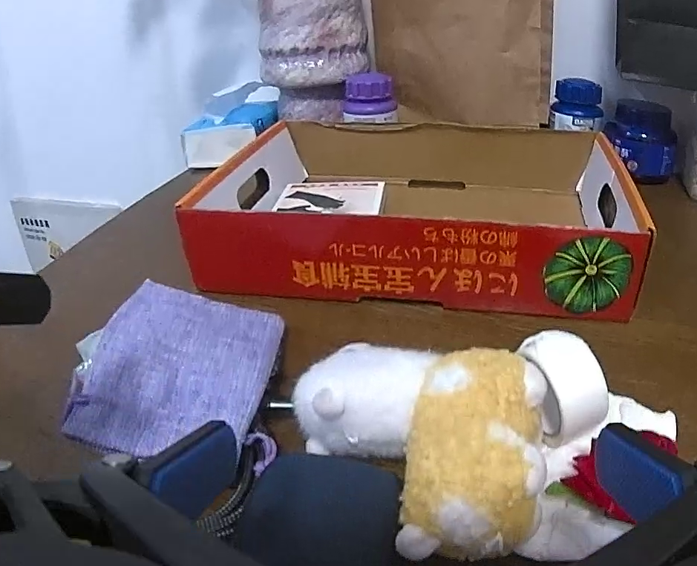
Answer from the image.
| more distant: the spot at (71,340) or the spot at (330,5) | The spot at (330,5). |
| the spot at (330,277) depth value | 37.7 cm. |
| viewer distance to the spot at (695,477) | 7.9 cm. |
| further back: the spot at (380,423) or the spot at (514,313) | The spot at (514,313). |
| the spot at (574,96) z-depth | 54.6 cm. |
| real distance the spot at (330,277) to the spot at (330,5) | 35.3 cm. |
| the spot at (695,477) ↔ the spot at (380,423) distance | 16.8 cm. |
